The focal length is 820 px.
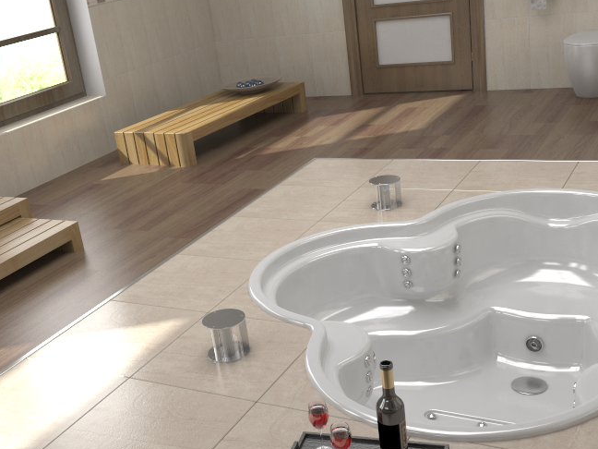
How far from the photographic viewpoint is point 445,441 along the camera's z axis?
221 centimetres

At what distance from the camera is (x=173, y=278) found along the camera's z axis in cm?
350

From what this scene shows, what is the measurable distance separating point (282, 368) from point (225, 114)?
3.13 metres

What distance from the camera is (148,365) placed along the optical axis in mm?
2791

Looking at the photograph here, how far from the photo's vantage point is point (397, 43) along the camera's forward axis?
6343mm

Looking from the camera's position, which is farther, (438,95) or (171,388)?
(438,95)

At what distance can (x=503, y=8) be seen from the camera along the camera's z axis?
232 inches

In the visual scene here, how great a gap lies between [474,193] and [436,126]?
55.1 inches

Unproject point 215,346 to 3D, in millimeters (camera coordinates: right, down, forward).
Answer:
(-281, 412, 2734)

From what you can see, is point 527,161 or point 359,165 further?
point 359,165

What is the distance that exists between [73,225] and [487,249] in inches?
78.7

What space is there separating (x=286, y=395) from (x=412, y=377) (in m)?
1.30

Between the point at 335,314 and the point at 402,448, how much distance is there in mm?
1713

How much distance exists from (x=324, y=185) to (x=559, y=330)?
1468 mm

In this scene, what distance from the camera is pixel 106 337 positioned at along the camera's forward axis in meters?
3.03

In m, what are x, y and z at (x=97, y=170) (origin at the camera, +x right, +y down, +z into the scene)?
(-1.36, -0.36, 5.43)

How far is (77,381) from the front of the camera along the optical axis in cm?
274

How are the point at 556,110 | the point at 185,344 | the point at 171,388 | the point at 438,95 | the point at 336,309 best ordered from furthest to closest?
the point at 438,95 > the point at 556,110 > the point at 336,309 > the point at 185,344 > the point at 171,388

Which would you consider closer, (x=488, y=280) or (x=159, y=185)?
(x=488, y=280)

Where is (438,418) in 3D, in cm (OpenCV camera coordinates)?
(58, 81, 345)

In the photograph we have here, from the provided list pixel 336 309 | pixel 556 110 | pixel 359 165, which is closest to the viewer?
pixel 336 309

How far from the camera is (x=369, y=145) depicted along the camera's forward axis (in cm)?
513

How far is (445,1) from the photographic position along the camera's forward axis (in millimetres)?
6057
